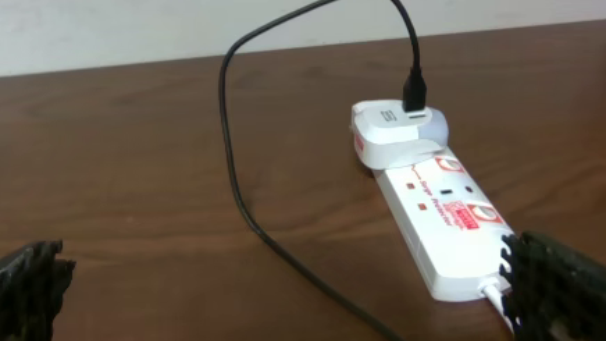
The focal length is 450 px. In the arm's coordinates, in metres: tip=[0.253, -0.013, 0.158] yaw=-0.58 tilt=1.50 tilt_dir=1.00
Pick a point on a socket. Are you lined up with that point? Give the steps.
Socket: at (445, 219)
Going straight down, the gripper lands: below the picture
Offset right in the picture ≈ 0.101 m
Offset up in the picture ≈ 0.158 m
Picture right, in the arm's axes = (cos(yaw), sin(yaw)) = (cos(-0.58), sin(-0.58)) = (0.836, -0.548)
Picture up, in the arm's axes = (-sin(yaw), cos(yaw)) = (0.548, 0.836)
Move = offset right * picture right + offset up * picture up = 0.101 * (0.836, -0.548) + 0.158 * (0.548, 0.836) = (0.171, 0.077) m
Goal = tip + move = (0.253, -0.013) + (0.171, 0.077) = (0.424, 0.064) m
Distance to move = sqrt(0.171^2 + 0.077^2) = 0.188 m
Lined up (within 0.02 m)? 0.188 >= 0.02, so no
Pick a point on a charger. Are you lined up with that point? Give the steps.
Charger: at (392, 134)
Going straight down, the gripper lands: below the picture
Offset right in the picture ≈ 0.079 m
Offset up in the picture ≈ 0.223 m
Picture right, in the arm's axes = (cos(yaw), sin(yaw)) = (cos(-0.58), sin(-0.58)) = (0.836, -0.548)
Picture up, in the arm's axes = (-sin(yaw), cos(yaw)) = (0.548, 0.836)
Move = offset right * picture right + offset up * picture up = 0.079 * (0.836, -0.548) + 0.223 * (0.548, 0.836) = (0.188, 0.143) m
Goal = tip + move = (0.253, -0.013) + (0.188, 0.143) = (0.441, 0.130) m
Distance to move = sqrt(0.188^2 + 0.143^2) = 0.236 m
Lined up (within 0.02 m)? 0.236 >= 0.02, so no
